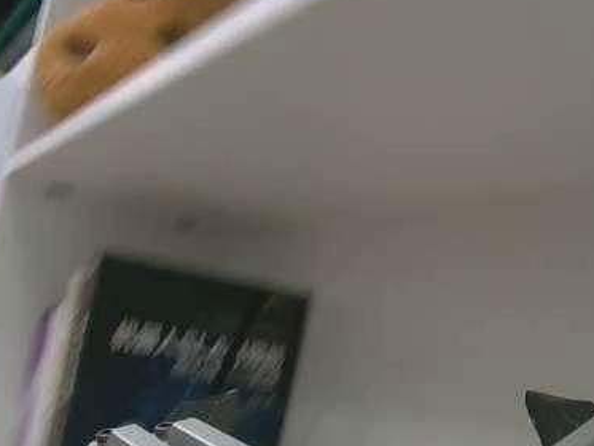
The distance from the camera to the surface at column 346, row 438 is 19.7 in.
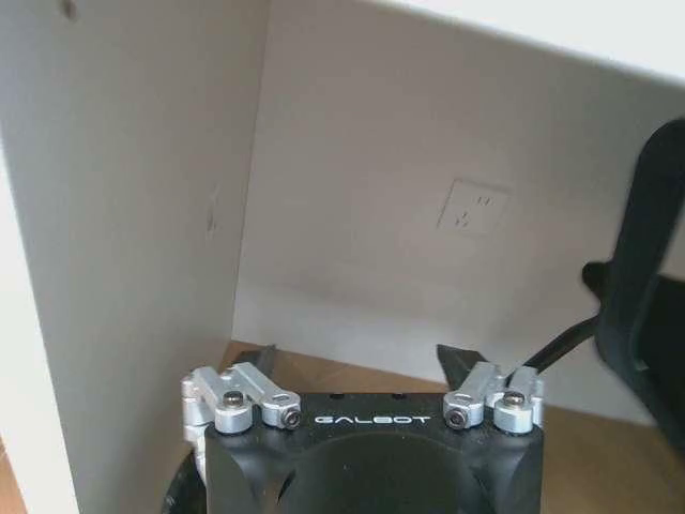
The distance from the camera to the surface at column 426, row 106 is 20.5 in.
